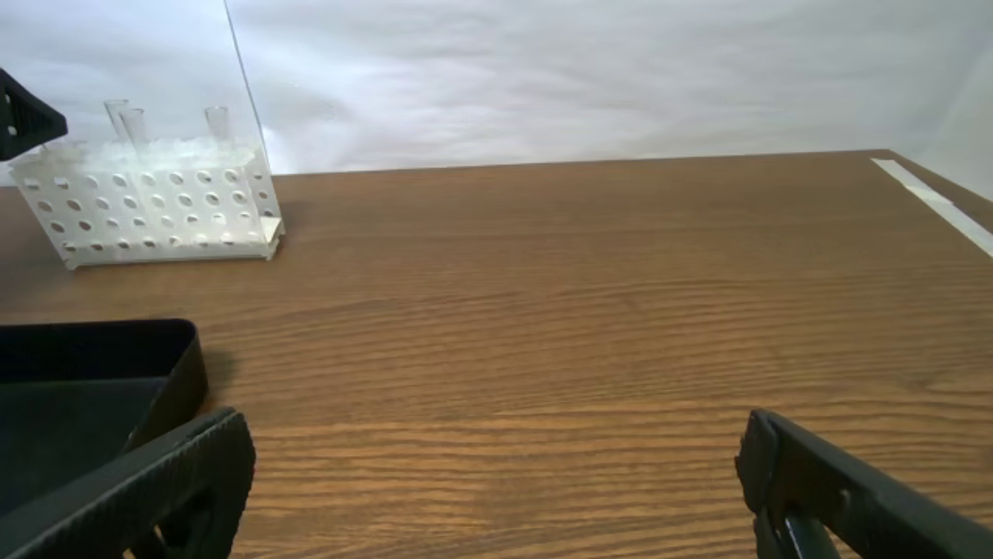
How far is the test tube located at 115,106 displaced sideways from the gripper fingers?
Roughly 30 cm to the left for the test tube located at 115,106.
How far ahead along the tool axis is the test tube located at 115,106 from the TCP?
33 cm in the pointing direction.
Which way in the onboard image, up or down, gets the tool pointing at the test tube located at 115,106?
Go up.
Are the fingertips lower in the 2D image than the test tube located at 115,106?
Yes.
